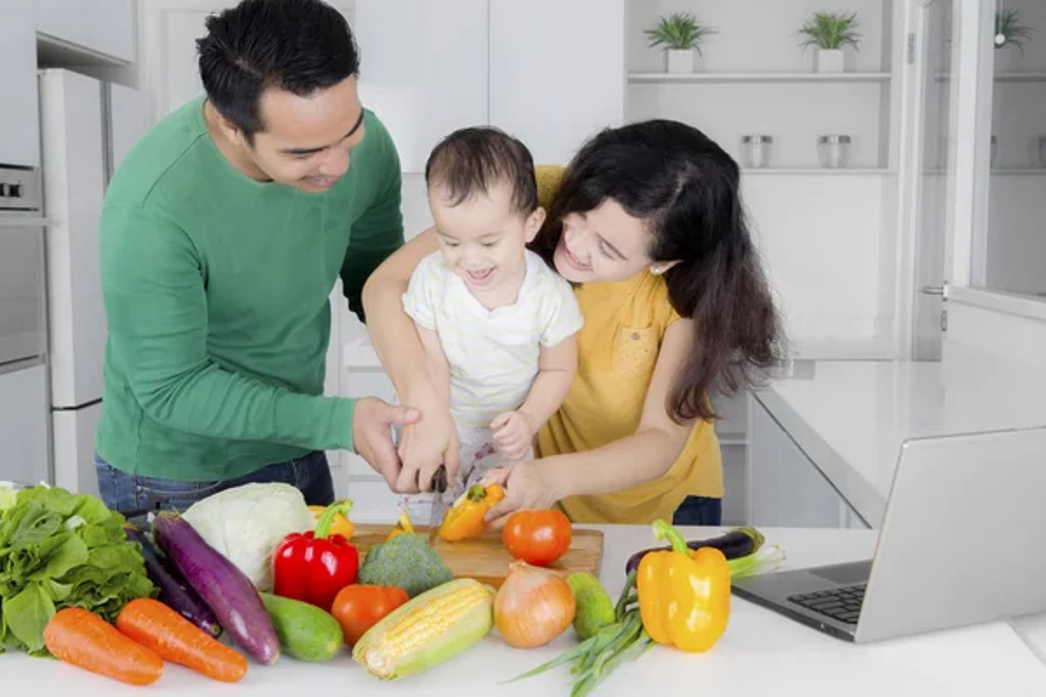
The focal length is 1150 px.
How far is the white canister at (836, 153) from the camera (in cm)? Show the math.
Edges: (817, 149), (850, 149)
True span ≈ 13.6 cm
Span in the image = 850 - 817 = 33 px
Depth = focal length * true span / span in the image = 1150 * 13.6 / 33 = 473.9 cm
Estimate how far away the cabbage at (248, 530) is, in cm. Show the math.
Edges: (187, 509), (272, 587)
True span ≈ 12.3 cm
Span in the image = sqrt((272 - 187)^2 + (587 - 509)^2) = 115 px
Depth = focal length * true span / span in the image = 1150 * 12.3 / 115 = 123.0 cm
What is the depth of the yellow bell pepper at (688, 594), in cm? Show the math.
Edges: (670, 524), (670, 647)
True span ≈ 11.9 cm
Span in the image = 647 - 524 = 123 px
Depth = focal length * true span / span in the image = 1150 * 11.9 / 123 = 111.3 cm
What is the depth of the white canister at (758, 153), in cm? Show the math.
Edges: (756, 134), (757, 168)
True span ≈ 13.8 cm
Span in the image = sqrt((757 - 756)^2 + (168 - 134)^2) = 34 px
Depth = focal length * true span / span in the image = 1150 * 13.8 / 34 = 466.8 cm
